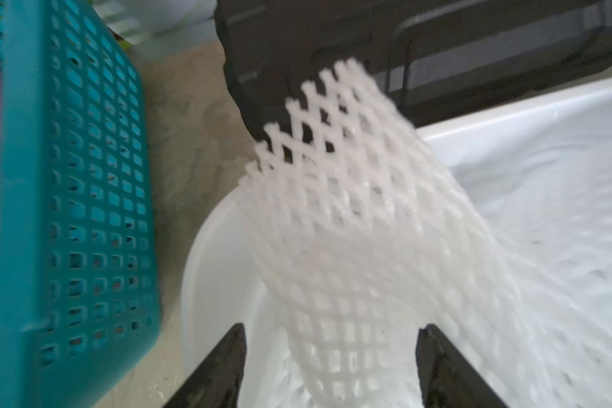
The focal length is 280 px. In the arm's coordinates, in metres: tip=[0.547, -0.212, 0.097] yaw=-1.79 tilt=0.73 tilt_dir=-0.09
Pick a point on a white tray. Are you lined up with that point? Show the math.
White tray: pixel (225, 293)
Going straight down, the gripper lands at: (337, 334)
Error right in the picture ≈ -0.058 m
Error up in the picture ≈ 0.012 m
Picture right, in the arm's axes = (cos(yaw), sin(yaw)) = (cos(-1.79), sin(-1.79)) = (-0.217, -0.976)
Picture up, in the arm's axes = (-sin(yaw), cos(yaw)) = (0.976, -0.217)
Move = error right · picture right + error up · picture up = -0.058 · (-0.217, -0.976) + 0.012 · (0.976, -0.217) = (0.024, 0.054) m
New position = tip + move = (0.547, -0.212) + (0.024, 0.054) = (0.571, -0.158) m
Distance to move = √(0.024² + 0.054²) = 0.059 m
Lined up (within 0.02 m)? 0.059 ≥ 0.02, so no
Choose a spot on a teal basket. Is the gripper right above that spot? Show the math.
Teal basket: pixel (74, 312)
Going straight down, the gripper lands at: (337, 334)
Error right in the picture ≈ -0.106 m
Error up in the picture ≈ 0.007 m
Picture right, in the arm's axes = (cos(yaw), sin(yaw)) = (cos(-1.79), sin(-1.79)) = (-0.217, -0.976)
Picture up, in the arm's axes = (-sin(yaw), cos(yaw)) = (0.976, -0.217)
Move = error right · picture right + error up · picture up = -0.106 · (-0.217, -0.976) + 0.007 · (0.976, -0.217) = (0.030, 0.102) m
New position = tip + move = (0.547, -0.212) + (0.030, 0.102) = (0.577, -0.110) m
Distance to move = √(0.030² + 0.102²) = 0.106 m
Lined up (within 0.02 m)? 0.106 ≥ 0.02, so no
